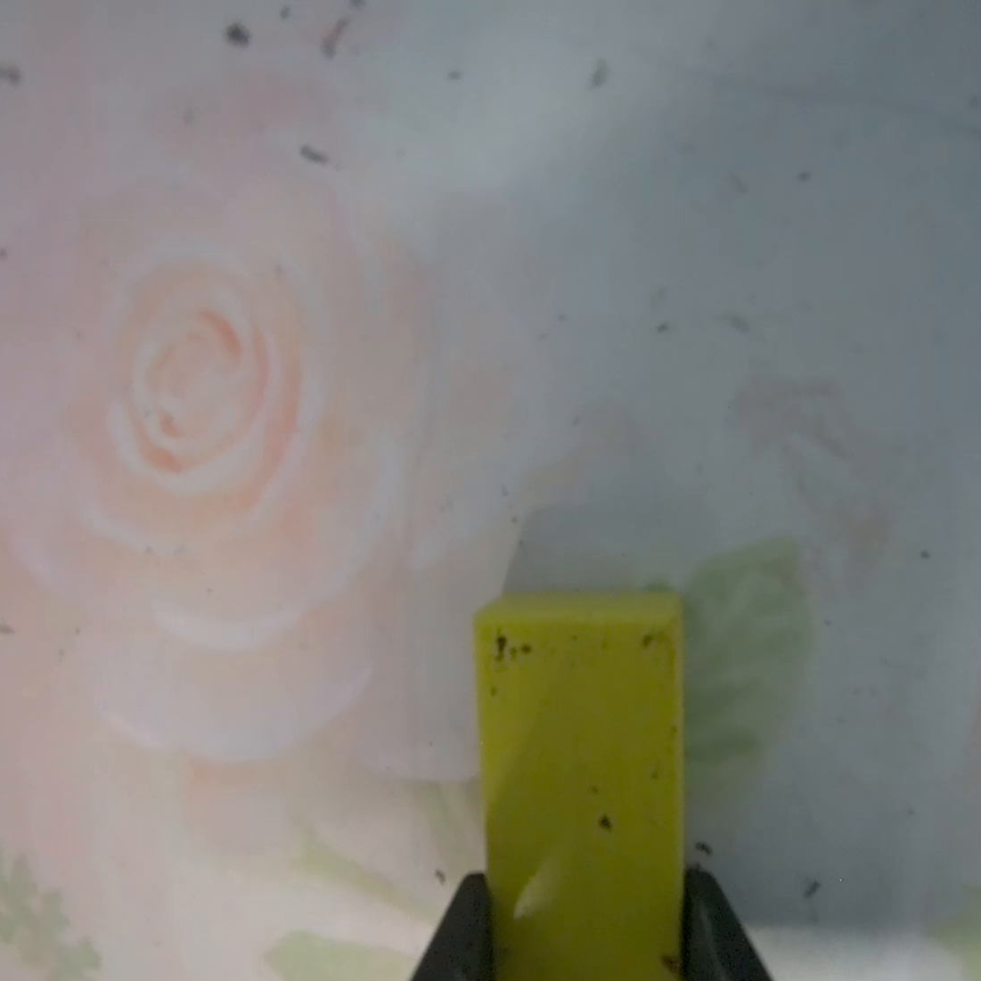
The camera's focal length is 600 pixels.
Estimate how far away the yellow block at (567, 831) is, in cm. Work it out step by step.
Real span ~ 2.7 cm
Opposite edges: (486, 832), (682, 831)
Span in pixels = sqrt((682 - 486)**2 + (832 - 831)**2) = 196 px
Depth = focal length * real span / span in pixels = 600 * 2.7 / 196 = 8.3 cm
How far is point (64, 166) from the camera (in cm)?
9.9
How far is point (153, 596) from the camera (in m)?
0.108
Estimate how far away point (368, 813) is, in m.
0.106
